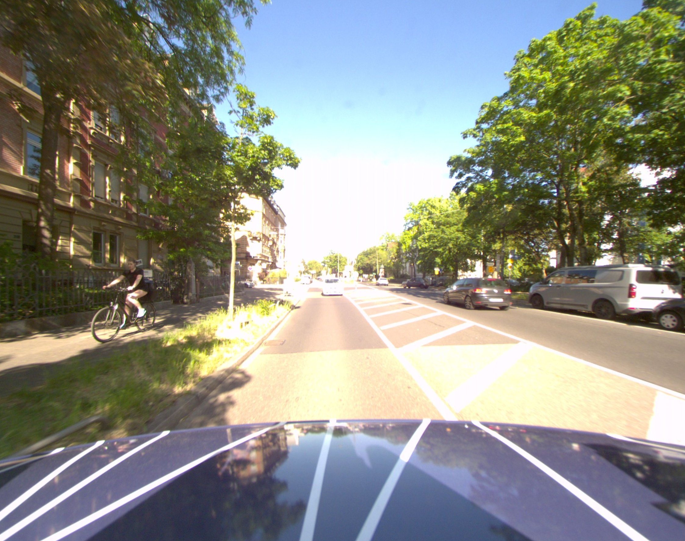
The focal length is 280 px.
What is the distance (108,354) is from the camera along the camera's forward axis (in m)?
5.07

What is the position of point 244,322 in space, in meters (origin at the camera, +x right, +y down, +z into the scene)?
(-2.74, 1.45, 7.58)

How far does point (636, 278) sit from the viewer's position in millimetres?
9643

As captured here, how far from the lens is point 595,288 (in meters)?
10.8

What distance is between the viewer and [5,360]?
450 centimetres

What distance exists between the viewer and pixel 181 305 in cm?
1206

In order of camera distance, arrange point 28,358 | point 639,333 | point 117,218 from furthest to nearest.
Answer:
point 117,218
point 639,333
point 28,358

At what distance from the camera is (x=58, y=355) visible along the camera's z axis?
4936 millimetres

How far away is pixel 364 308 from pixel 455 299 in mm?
4623

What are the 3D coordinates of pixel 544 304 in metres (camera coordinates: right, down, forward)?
(9.37, 1.62, 13.27)

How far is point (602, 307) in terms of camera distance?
10449mm

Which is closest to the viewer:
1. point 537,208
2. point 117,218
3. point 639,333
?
point 639,333

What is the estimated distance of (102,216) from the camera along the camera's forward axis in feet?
46.6

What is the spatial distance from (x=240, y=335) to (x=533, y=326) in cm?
845

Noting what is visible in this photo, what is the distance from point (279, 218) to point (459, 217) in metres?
42.0

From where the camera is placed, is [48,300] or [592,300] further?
[592,300]

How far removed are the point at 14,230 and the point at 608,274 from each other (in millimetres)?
22473

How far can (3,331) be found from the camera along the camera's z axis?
529 centimetres

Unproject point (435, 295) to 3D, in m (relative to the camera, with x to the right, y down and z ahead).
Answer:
(6.97, 1.96, 21.28)

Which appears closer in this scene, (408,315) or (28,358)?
(28,358)

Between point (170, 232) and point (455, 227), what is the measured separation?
3243 centimetres

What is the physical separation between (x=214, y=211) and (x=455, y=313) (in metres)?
9.48

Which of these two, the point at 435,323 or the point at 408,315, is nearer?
the point at 435,323
